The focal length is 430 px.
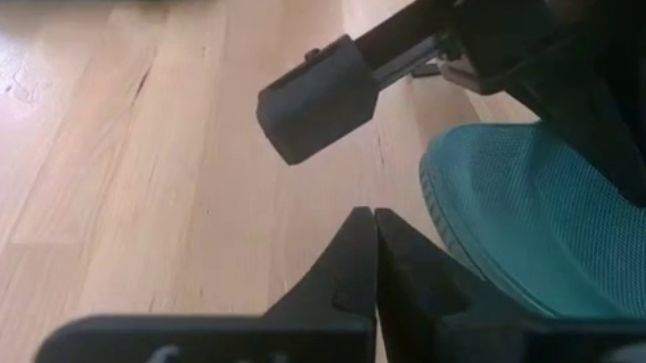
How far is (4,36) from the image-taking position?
0.33 metres

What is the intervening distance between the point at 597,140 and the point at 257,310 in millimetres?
166

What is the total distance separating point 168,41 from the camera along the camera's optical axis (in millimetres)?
331

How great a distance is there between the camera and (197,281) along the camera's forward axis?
228 millimetres

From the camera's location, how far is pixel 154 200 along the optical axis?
25.3cm

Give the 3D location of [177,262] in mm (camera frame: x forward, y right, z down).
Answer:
(233, -77, 43)

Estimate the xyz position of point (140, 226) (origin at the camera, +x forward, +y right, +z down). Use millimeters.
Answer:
(243, -101, 25)

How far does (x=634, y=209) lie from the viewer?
15.6cm

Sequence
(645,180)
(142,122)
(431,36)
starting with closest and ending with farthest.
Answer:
1. (431,36)
2. (645,180)
3. (142,122)

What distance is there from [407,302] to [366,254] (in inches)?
0.51

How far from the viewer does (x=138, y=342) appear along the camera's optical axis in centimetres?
3.7

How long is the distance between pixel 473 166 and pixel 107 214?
198 mm

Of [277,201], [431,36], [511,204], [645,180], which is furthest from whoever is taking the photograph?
[277,201]

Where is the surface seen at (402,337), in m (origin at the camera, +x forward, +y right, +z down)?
(0.076, 0.014, 0.027)

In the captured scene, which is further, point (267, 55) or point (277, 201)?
point (267, 55)

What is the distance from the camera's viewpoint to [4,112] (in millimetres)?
285

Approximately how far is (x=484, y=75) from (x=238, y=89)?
21.4 centimetres

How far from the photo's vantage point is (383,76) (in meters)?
0.12

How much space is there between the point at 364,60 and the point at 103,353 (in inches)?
3.82

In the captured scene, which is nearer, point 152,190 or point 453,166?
point 453,166

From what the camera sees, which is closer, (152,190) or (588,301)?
(588,301)

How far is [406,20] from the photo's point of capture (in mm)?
123

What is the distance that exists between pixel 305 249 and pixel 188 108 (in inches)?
5.12
